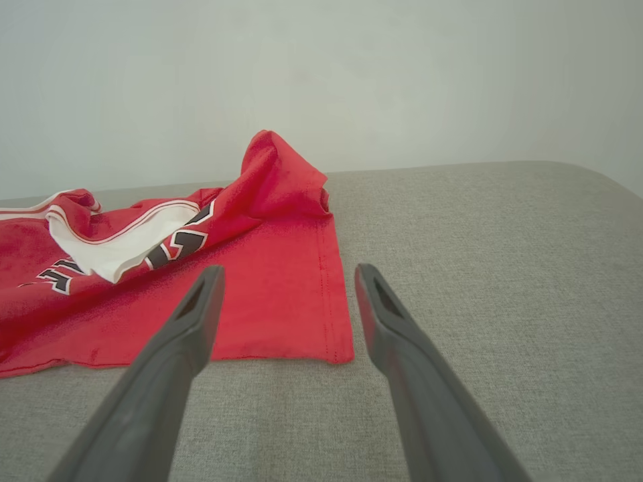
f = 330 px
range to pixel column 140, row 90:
50.9 cm
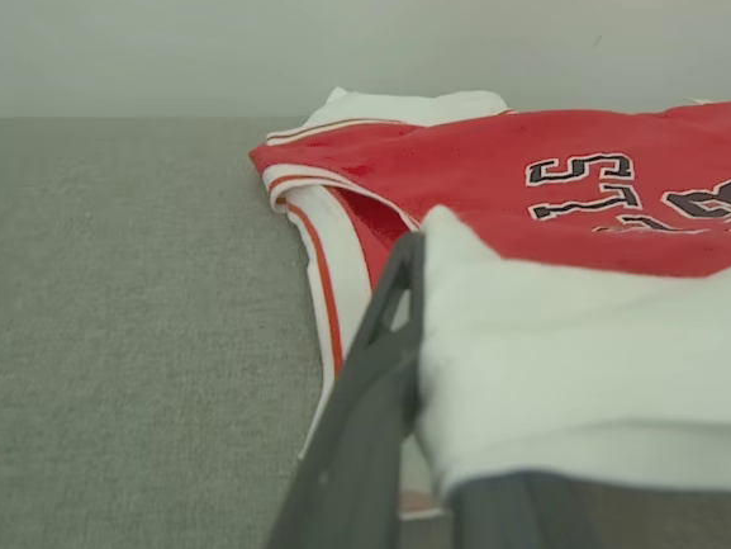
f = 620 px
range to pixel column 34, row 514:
19.4 cm
